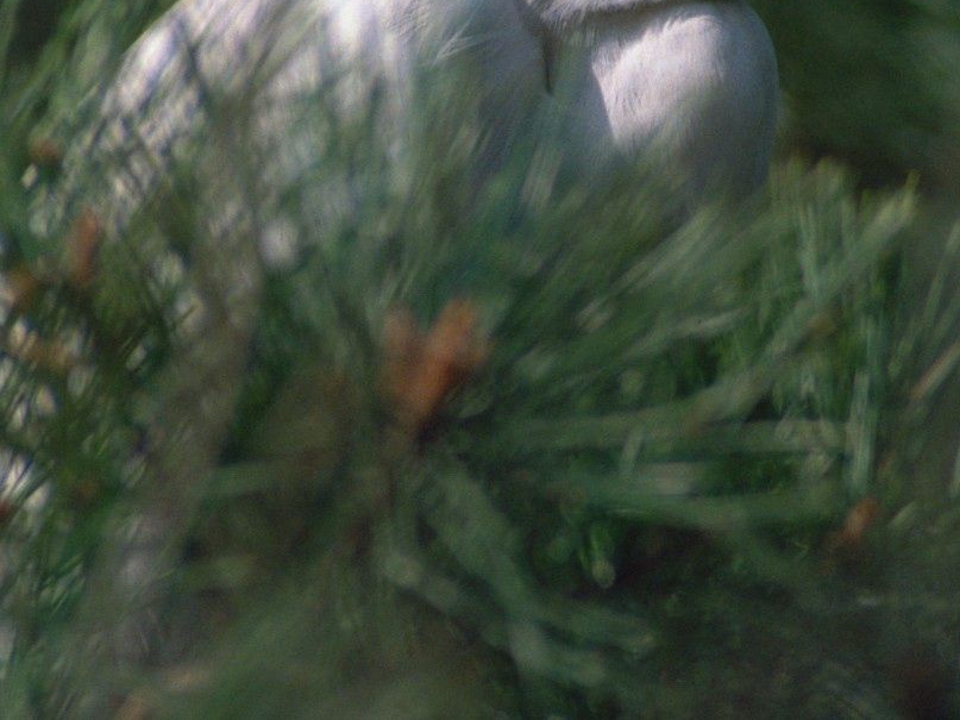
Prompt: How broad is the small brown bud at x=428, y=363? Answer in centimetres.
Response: 1.8 cm

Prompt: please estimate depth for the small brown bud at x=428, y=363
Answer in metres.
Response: 0.574 m

